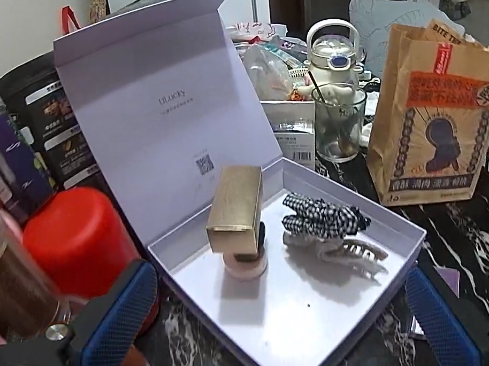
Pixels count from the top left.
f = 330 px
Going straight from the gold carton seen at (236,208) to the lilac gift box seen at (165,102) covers 6.0 inches.
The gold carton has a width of 1.9 inches.
